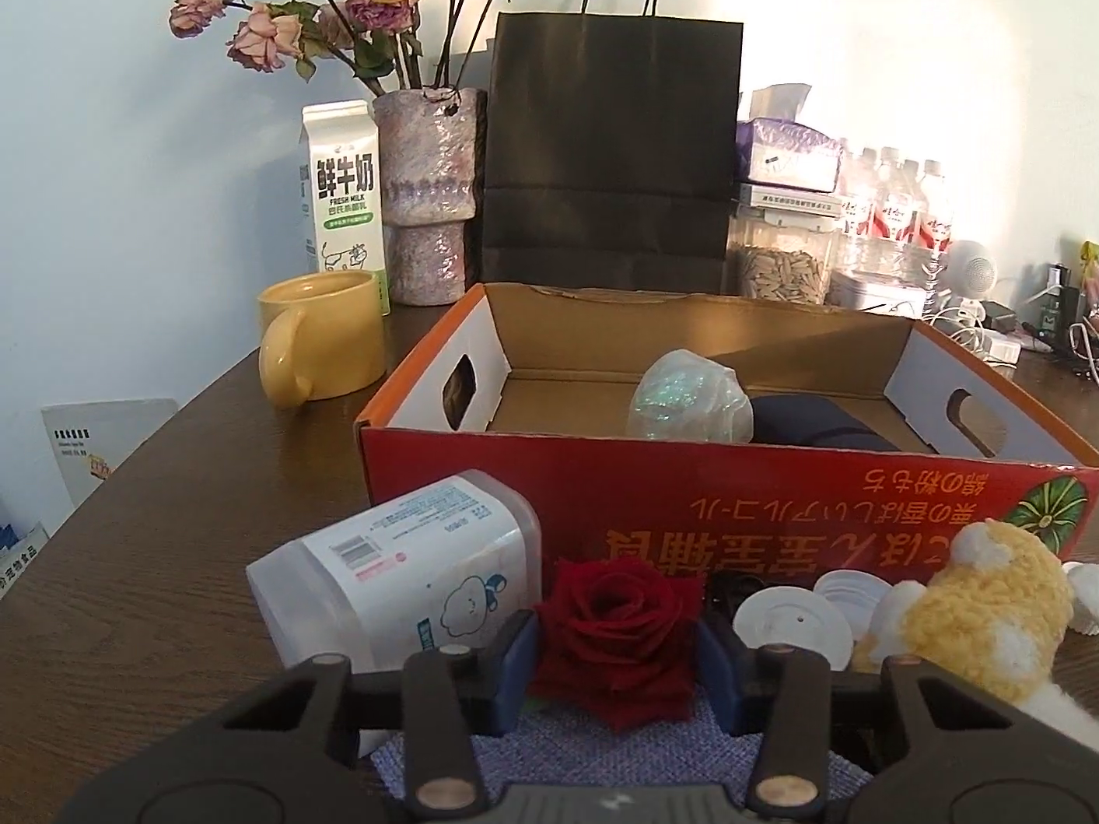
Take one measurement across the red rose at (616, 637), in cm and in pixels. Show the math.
Physical span ~ 4.6 cm
Endpoints: (608, 723), (624, 559)
Span in the image = sqrt((624 - 608)**2 + (723 - 559)**2) = 165 px
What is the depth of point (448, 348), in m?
0.287
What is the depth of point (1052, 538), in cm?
21.5
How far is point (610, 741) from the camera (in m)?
0.141
